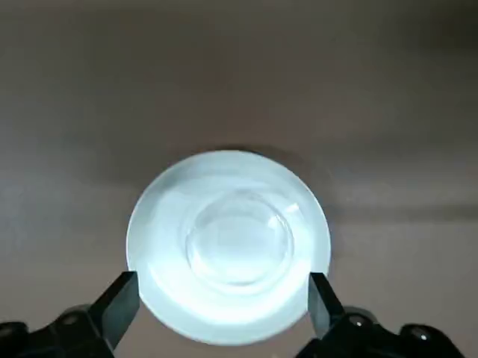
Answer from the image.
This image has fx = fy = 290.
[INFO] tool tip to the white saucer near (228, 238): 12.4 cm
